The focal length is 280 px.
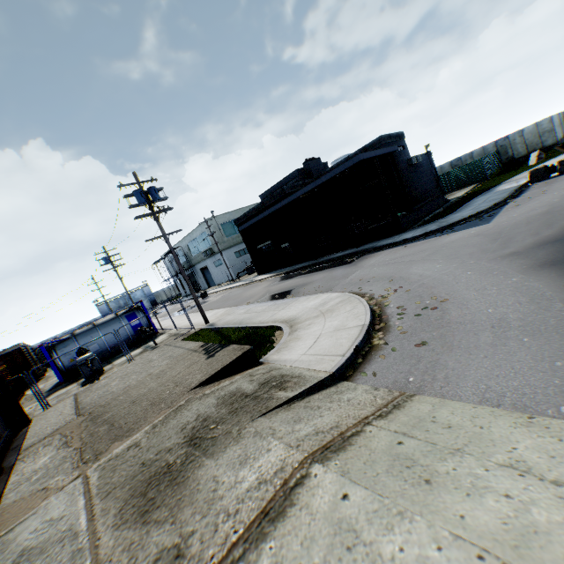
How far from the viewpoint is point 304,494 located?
2979 mm

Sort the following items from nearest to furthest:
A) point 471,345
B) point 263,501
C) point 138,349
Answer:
point 263,501
point 471,345
point 138,349

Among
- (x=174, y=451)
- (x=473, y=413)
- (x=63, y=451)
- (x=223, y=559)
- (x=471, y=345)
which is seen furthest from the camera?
(x=63, y=451)

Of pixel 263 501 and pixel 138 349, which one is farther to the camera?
pixel 138 349

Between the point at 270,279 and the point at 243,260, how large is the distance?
18.0 meters

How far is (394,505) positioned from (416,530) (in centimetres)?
26

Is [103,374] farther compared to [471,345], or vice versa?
[103,374]

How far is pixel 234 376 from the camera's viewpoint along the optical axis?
742cm

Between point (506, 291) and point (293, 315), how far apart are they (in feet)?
22.9

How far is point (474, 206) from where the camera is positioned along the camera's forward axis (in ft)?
58.0

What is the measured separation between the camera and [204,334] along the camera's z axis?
1505cm

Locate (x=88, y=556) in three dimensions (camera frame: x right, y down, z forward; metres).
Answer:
(-2.34, 3.31, 3.40)

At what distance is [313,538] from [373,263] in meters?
13.9

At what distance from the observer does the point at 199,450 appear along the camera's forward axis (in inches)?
177

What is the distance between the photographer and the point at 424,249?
533 inches

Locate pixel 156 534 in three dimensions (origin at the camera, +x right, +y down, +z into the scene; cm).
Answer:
(-147, 295, 329)

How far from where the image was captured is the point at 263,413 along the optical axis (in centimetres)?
491

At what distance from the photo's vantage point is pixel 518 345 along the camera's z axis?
4770 mm

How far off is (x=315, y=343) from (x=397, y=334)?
87.1 inches

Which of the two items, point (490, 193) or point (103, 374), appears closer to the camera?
point (103, 374)

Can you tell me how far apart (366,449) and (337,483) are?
62 centimetres

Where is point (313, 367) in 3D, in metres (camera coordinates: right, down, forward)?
(0.74, 2.00, 6.64)

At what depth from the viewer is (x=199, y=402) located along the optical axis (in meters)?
6.20
